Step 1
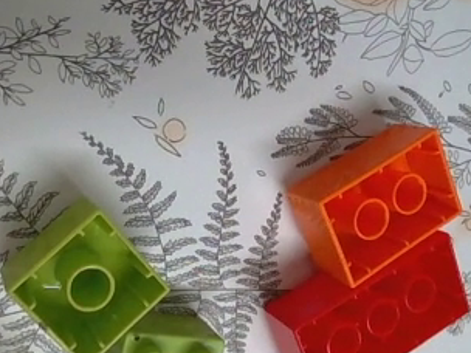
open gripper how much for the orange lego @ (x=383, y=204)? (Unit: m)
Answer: Approximately 0.035 m.
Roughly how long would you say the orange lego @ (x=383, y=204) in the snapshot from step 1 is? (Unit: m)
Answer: Approximately 0.051 m.
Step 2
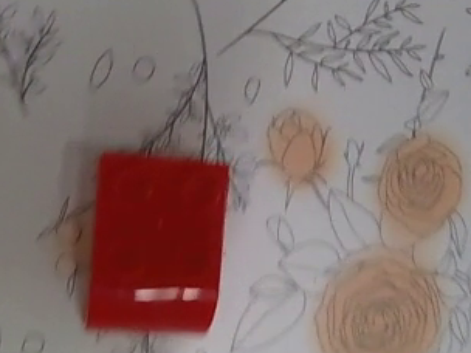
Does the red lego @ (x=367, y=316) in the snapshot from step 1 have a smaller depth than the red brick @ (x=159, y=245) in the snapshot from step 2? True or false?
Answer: False.
